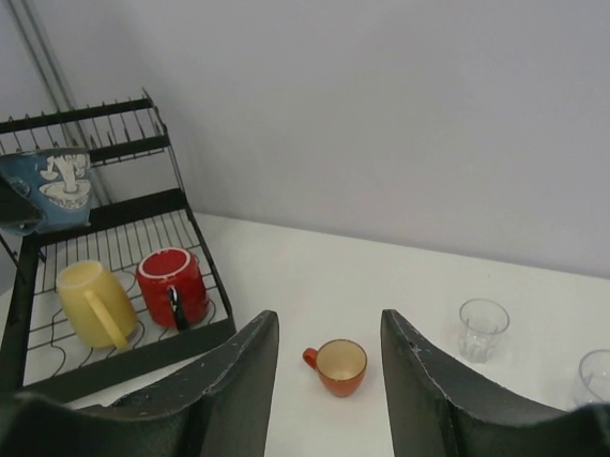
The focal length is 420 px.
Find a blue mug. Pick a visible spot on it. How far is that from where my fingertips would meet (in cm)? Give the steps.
Where the fingertips would meet: pixel (328, 317), depth: about 14.9 cm
Blue mug: pixel (50, 177), depth: about 43.7 cm
Forward = object depth - fingertip depth = 43.7 - 14.9 = 28.8 cm
Right of the fingertips: about -30.0 cm
Down from the fingertips: about -10.8 cm
Total distance = sqrt(forward^2 + right^2 + down^2) = sqrt(28.8^2 + (-30.0)^2 + (-10.8)^2) = 43.0 cm
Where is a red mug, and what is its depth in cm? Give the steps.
Pixel: (169, 275)
Opposite edges: (144, 298), (202, 279)
Size in the image = sqrt((202 - 144)^2 + (298 - 279)^2) = 61 px
Real size: about 8.2 cm
Depth = focal length * real size / size in the image = 420 * 8.2 / 61 = 56.5 cm
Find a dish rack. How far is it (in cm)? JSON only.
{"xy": [45, 359], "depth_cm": 58.3}
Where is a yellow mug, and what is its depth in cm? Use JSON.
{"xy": [95, 302], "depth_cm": 53.3}
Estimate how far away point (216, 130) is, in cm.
76.5
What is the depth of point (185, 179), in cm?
86.5
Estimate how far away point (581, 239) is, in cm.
67.9
